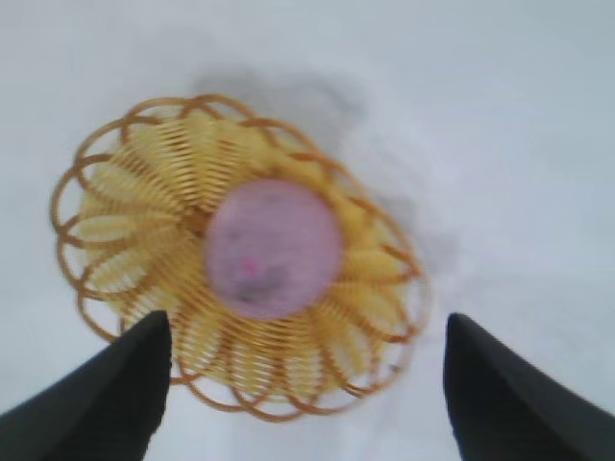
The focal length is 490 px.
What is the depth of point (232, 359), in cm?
26.5
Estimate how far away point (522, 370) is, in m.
0.094
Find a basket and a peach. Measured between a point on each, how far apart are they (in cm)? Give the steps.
Basket: pixel (115, 231), depth ~ 25.9 cm
Peach: pixel (274, 249), depth ~ 24.2 cm
Offset in the image plane ~ 8.4 cm
Depth offset = 25.9 - 24.2 = 1.7 cm
Distance = sqrt(offset in the image plane**2 + depth offset**2) = sqrt(8.4**2 + 1.7**2) = 8.6 cm
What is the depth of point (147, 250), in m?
0.262
